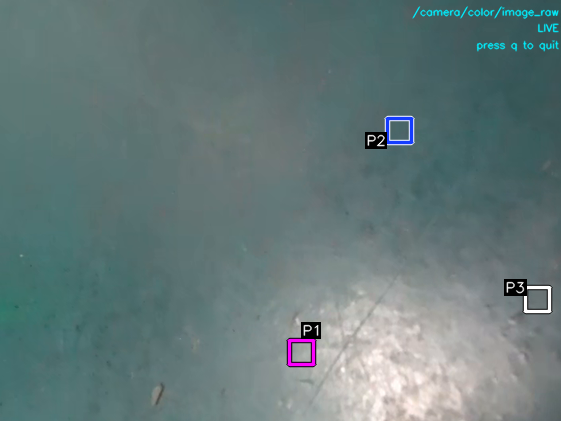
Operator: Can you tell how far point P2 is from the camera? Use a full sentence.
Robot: From the viewpoint of this photo, point P2 is 11.0 cm away.
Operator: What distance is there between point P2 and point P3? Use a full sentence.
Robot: The distance separating point P2 and point P3 is roughly 4.1 cm.
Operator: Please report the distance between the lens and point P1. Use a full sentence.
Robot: In this image, the depth of point P1 is roughly 12.1 cm.
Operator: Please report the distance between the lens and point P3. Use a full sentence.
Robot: The distance from the camera to point P3 is 9.1 cm.
